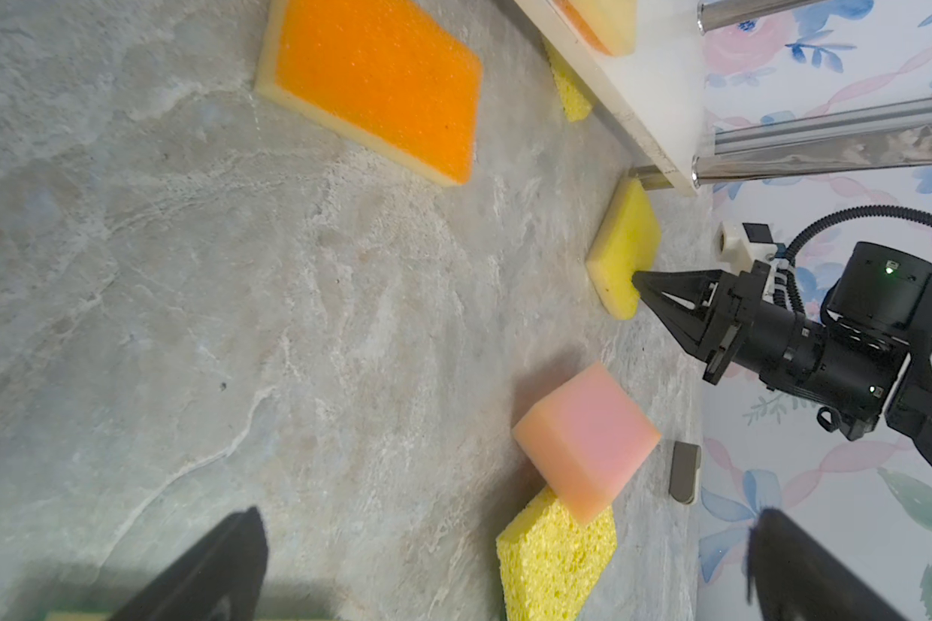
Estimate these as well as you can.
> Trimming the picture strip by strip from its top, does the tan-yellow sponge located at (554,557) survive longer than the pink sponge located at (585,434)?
yes
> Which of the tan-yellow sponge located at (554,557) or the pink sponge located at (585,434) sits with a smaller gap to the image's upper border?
the pink sponge
